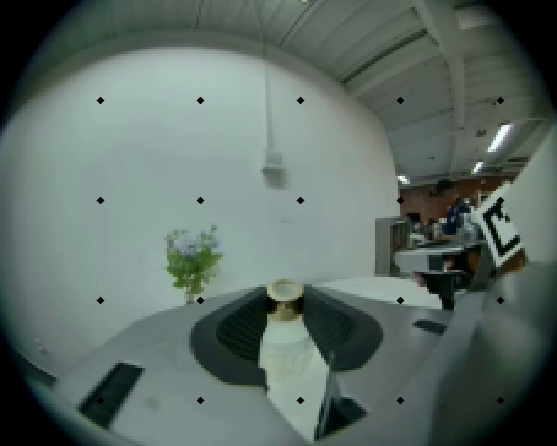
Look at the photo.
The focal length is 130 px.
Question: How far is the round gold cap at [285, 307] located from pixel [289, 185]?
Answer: 537 millimetres

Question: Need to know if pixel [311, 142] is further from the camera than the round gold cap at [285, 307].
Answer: yes

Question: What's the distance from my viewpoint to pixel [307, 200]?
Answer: 626 millimetres

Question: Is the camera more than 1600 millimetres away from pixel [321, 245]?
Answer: no

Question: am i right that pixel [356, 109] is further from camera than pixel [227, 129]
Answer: yes

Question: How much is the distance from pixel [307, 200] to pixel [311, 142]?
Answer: 332 millimetres

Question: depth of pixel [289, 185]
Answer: 577 millimetres

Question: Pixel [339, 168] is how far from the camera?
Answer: 755 millimetres

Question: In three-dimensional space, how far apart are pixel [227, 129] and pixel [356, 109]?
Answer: 1344 millimetres

